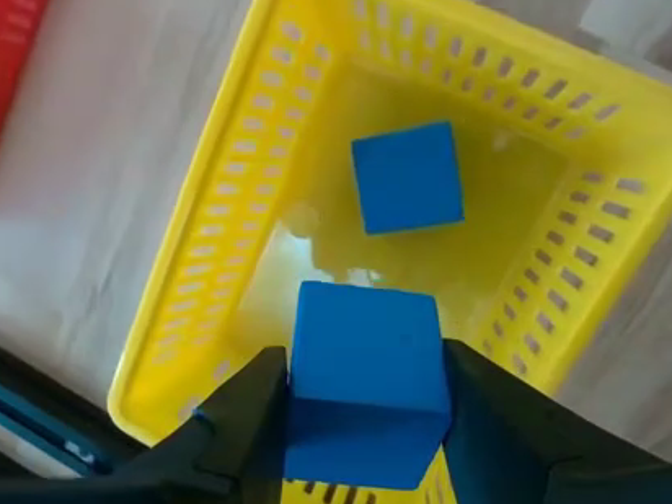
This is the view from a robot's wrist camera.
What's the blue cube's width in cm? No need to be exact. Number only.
3

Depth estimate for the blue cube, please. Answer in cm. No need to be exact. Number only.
9

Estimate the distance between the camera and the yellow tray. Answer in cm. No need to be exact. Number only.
18

